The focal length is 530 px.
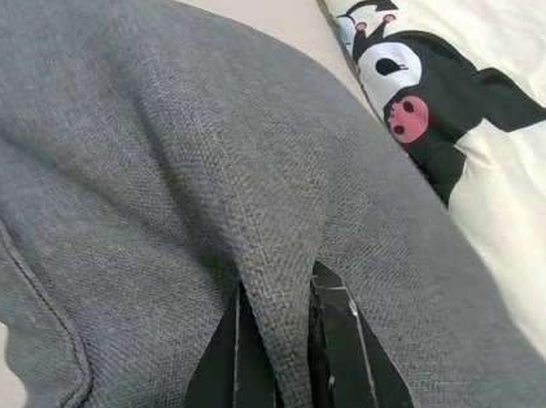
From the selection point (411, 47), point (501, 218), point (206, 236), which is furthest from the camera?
point (411, 47)

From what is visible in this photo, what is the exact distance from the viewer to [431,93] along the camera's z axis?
1.466ft

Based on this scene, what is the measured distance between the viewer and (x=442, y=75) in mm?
461

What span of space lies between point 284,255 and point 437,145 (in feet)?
1.187

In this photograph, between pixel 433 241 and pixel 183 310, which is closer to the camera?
pixel 183 310

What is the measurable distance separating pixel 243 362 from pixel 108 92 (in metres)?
0.090

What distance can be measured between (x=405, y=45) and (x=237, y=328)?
447mm

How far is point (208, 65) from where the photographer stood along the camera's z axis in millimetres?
141

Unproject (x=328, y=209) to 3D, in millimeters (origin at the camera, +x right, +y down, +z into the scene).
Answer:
(14, 1, 133)

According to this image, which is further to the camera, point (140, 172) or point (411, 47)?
point (411, 47)

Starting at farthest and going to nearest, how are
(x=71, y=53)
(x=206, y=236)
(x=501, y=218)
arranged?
1. (x=501, y=218)
2. (x=71, y=53)
3. (x=206, y=236)

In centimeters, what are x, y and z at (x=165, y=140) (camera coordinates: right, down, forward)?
(-2.4, -1.4, 11.8)

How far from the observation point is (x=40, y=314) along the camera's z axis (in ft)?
0.384

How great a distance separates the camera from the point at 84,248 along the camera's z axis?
125mm

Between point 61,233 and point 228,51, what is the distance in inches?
2.79

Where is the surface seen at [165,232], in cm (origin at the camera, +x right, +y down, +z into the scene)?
(-2.4, 0.7, 12.1)

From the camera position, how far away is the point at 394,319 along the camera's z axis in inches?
4.86

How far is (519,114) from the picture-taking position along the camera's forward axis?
446 millimetres

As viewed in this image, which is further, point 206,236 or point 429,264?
point 429,264

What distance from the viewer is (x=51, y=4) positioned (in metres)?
0.165

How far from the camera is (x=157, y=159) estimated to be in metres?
0.124

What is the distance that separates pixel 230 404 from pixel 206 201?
0.044 m

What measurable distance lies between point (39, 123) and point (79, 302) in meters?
0.056
